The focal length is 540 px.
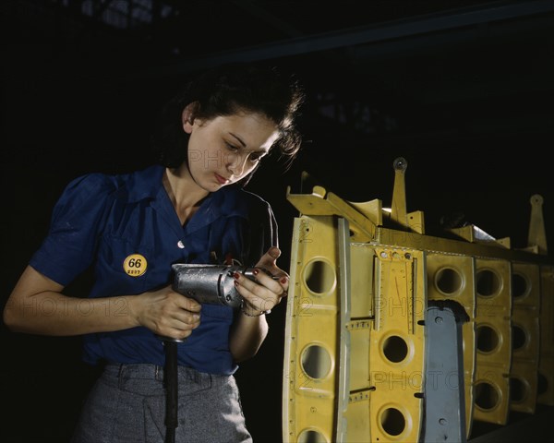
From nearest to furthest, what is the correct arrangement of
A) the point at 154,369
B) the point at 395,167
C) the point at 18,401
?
the point at 154,369
the point at 395,167
the point at 18,401

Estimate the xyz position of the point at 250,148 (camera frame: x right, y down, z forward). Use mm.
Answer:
(-75, -210, 1560)

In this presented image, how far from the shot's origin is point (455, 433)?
1920mm

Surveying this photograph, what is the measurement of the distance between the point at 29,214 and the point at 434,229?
2819 millimetres

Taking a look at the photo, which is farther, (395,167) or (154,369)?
(395,167)

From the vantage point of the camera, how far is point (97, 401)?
145 centimetres

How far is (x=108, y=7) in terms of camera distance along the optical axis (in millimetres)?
3785

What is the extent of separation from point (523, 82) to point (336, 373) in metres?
3.13

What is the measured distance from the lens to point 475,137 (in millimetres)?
5477

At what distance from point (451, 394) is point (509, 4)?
1916 millimetres

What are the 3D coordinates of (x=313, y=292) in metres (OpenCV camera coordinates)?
(0.13, 0.25, 1.92)

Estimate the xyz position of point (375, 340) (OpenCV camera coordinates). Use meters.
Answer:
(0.38, 0.46, 2.12)

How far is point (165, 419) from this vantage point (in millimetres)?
1379

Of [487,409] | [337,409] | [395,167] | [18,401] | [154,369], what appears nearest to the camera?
[154,369]

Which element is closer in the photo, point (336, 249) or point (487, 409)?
point (336, 249)

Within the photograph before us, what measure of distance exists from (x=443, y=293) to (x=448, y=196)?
10.2 feet

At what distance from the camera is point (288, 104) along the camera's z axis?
1.61 m

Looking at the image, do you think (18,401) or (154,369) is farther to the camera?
(18,401)

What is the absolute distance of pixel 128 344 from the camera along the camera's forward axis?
1.43 metres

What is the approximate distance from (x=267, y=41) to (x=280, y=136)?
1965mm

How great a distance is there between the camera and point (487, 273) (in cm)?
338

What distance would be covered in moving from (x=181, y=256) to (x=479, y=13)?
7.13 ft

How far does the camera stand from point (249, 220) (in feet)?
5.57
